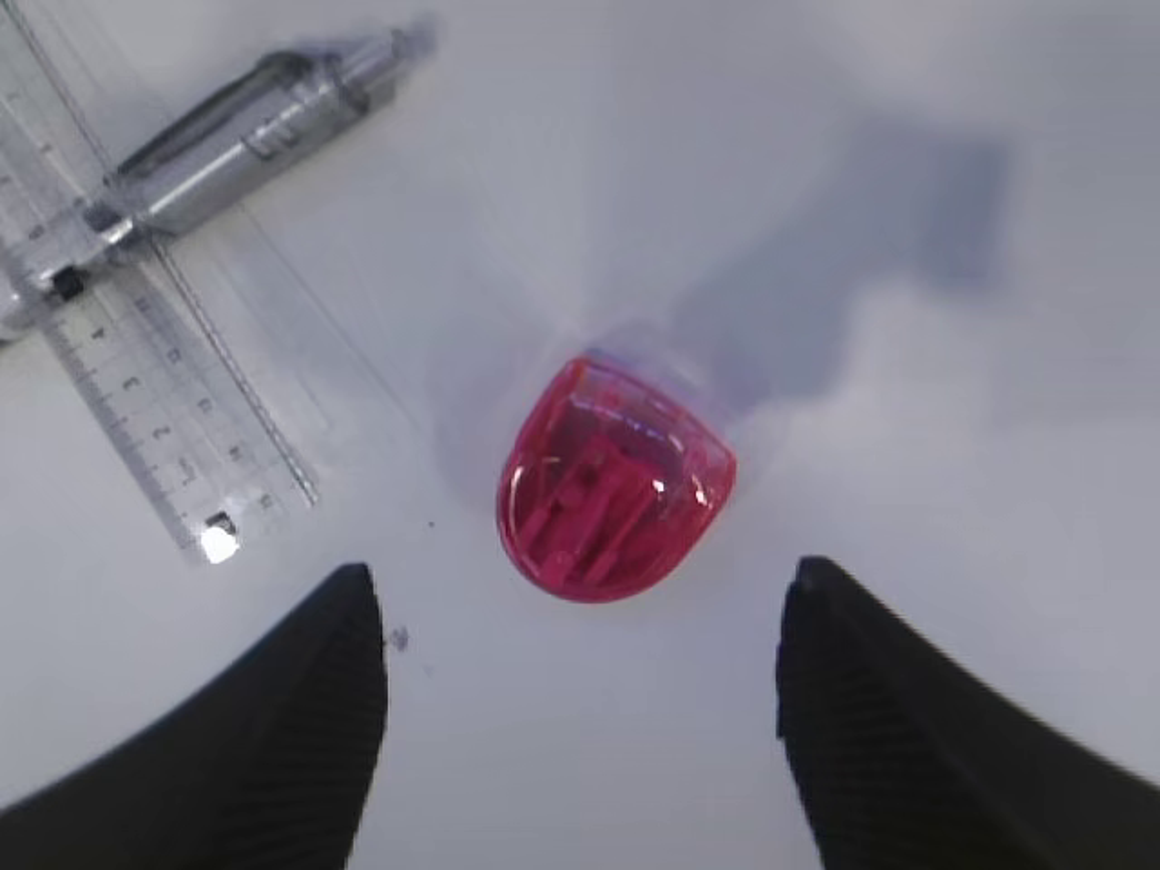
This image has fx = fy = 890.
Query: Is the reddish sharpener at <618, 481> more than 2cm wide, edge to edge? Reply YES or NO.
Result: YES
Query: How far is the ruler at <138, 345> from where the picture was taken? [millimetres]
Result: 164
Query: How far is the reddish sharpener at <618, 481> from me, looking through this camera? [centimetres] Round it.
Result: 16
